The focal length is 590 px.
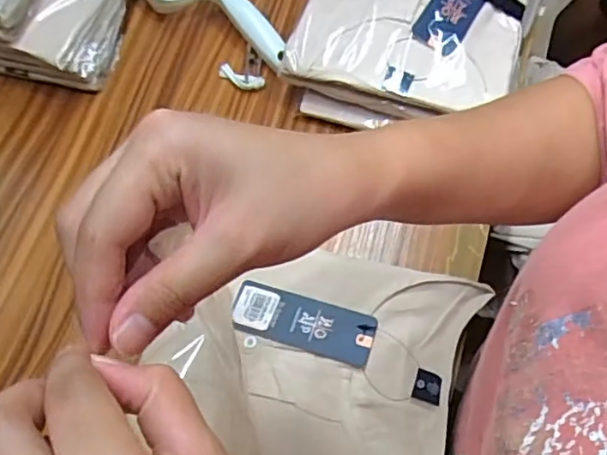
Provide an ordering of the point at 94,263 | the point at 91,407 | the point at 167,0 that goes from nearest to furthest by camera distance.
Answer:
the point at 91,407 < the point at 94,263 < the point at 167,0

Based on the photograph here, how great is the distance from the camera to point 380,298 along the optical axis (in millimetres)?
504

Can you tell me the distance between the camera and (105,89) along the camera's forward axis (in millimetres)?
658

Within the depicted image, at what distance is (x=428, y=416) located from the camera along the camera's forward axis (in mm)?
458

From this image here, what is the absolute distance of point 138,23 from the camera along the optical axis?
707 millimetres

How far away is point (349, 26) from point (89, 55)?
258mm

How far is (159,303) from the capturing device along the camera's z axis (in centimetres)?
20.2

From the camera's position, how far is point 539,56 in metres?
0.976

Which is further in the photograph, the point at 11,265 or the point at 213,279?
the point at 11,265

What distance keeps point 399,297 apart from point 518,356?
0.233 meters

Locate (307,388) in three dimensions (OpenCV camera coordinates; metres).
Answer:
(0.004, 0.130, 0.469)

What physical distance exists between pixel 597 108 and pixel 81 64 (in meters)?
0.488

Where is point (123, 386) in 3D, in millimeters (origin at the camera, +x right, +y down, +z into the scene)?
(-56, 51, 189)

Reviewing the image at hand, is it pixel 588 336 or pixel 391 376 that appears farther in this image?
pixel 391 376

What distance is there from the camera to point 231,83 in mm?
647

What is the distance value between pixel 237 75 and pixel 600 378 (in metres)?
0.511

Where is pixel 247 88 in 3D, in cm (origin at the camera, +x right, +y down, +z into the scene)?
(-5.6, -14.2, 64.4)

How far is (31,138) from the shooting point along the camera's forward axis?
0.631 m

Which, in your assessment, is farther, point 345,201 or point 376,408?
point 376,408

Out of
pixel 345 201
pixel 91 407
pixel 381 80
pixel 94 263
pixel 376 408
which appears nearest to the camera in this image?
pixel 91 407

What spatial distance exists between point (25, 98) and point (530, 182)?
54.2 cm

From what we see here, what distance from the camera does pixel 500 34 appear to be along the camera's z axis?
581 millimetres

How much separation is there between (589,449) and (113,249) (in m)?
0.190
